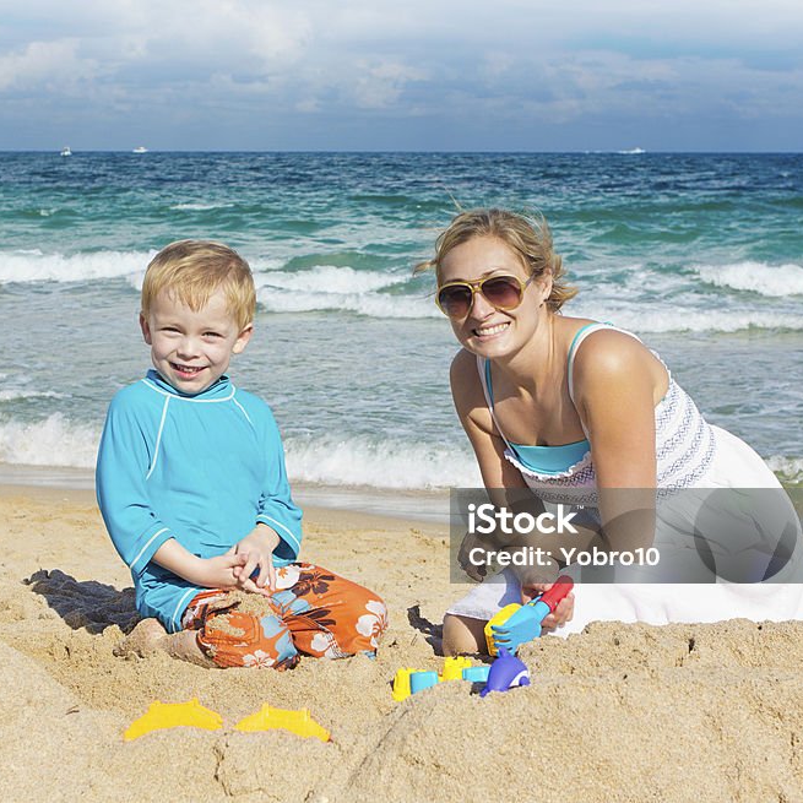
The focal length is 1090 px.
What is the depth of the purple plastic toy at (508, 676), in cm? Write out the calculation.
Edge pixels: (480, 691), (530, 678)
True size ≈ 12.4 cm
Apparent size = √((530 − 480)² + (691 − 678)²) = 52 px
Depth = focal length × true size ÷ apparent size = 1090 × 12.4 ÷ 52 = 259.9 cm
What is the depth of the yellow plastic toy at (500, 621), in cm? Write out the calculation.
Edge pixels: (516, 602), (489, 654)
True size ≈ 16.6 cm
Apparent size = √((516 − 489)² + (654 − 602)²) = 59 px
Depth = focal length × true size ÷ apparent size = 1090 × 16.6 ÷ 59 = 306.7 cm
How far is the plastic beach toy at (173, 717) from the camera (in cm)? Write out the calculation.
Edge pixels: (124, 732), (223, 720)
True size ≈ 22.8 cm
Apparent size = √((223 − 124)² + (732 − 720)²) = 100 px
Depth = focal length × true size ÷ apparent size = 1090 × 22.8 ÷ 100 = 248.5 cm
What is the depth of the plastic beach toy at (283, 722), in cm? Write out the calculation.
Edge pixels: (234, 725), (330, 736)
True size ≈ 21.9 cm
Apparent size = √((330 − 234)² + (736 − 725)²) = 97 px
Depth = focal length × true size ÷ apparent size = 1090 × 21.9 ÷ 97 = 246.1 cm
